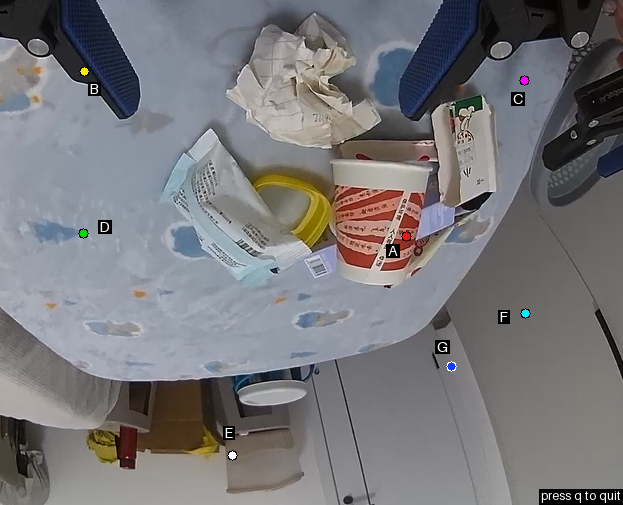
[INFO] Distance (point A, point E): 1472 mm
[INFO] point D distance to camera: 235 mm
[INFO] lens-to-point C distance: 214 mm
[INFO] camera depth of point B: 62 mm
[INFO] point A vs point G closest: Point A
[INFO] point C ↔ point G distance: 2019 mm
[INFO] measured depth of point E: 1253 mm
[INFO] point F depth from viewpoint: 701 mm
